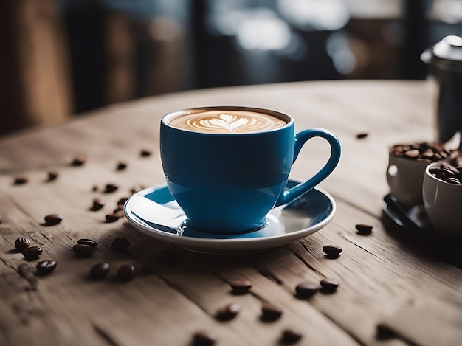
Query: To grasp the blue coffee cup, what opening width is needed?
(A) 11.8 centimetres (B) 2.7 centimetres (C) 24.7 centimetres (D) 5.7 centimetres
Result: (A) 11.8 centimetres
Query: Say which is physically larger, the saucer rim or the coffee with latte art.
(A) the saucer rim (B) the coffee with latte art
Result: (A) the saucer rim
Query: Estimate how far from the lens the blue coffee cup is.
(A) 62.9 centimetres (B) 19.1 centimetres (C) 34.7 centimetres (D) 113.9 centimetres
Result: (A) 62.9 centimetres
Query: Find the distance between the bowl of coffee beans seen at x=443, y=195 and the saucer rim seen at x=229, y=241.
(A) 7.5 centimetres (B) 15.4 centimetres
Result: (B) 15.4 centimetres
